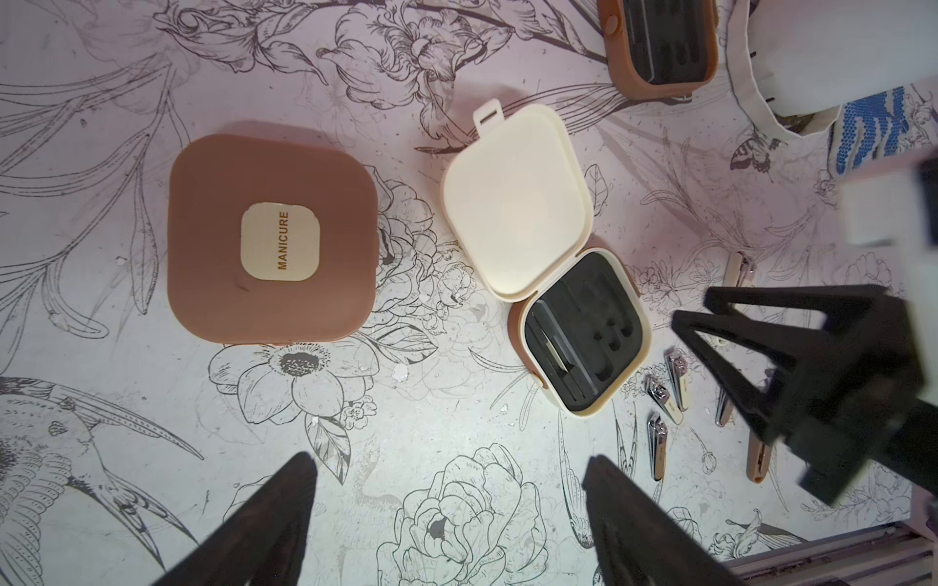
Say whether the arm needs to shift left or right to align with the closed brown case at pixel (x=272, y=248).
It's left for the closed brown case at pixel (x=272, y=248).

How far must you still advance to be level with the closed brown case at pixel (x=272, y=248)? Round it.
Approx. 11 centimetres.

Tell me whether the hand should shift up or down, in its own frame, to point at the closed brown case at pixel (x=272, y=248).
In the gripper's own frame, pointing straight at the closed brown case at pixel (x=272, y=248) requires the gripper to move up.

